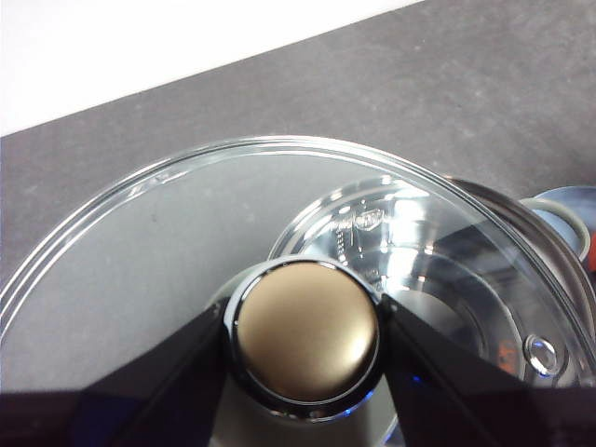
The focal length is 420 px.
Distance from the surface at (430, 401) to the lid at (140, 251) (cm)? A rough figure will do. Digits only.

45

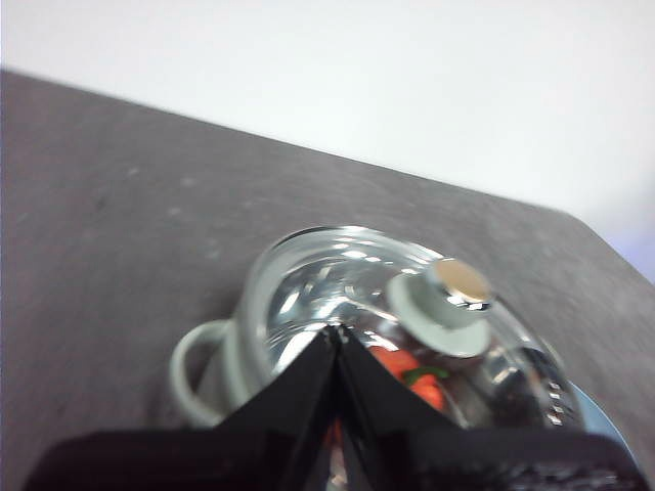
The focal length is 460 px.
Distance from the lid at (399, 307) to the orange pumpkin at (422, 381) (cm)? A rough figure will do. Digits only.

7

